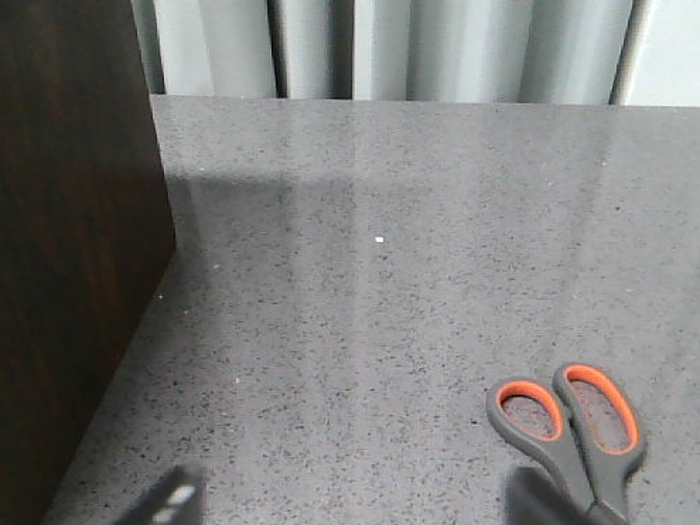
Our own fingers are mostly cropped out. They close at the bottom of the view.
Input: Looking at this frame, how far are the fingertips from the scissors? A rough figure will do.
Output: Approx. 254 mm.
